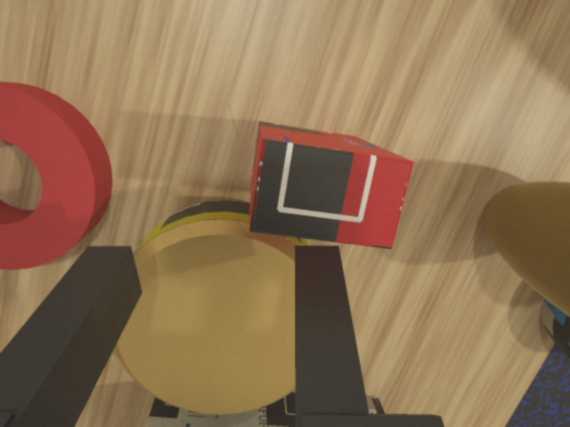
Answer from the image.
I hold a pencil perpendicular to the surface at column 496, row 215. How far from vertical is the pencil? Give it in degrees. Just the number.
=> 76
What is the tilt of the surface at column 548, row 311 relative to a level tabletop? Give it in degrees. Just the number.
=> 77
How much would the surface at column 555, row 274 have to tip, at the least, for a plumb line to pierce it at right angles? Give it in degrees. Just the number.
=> 90
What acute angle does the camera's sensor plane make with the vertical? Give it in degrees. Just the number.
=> 72
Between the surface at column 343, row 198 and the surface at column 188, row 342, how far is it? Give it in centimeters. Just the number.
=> 9
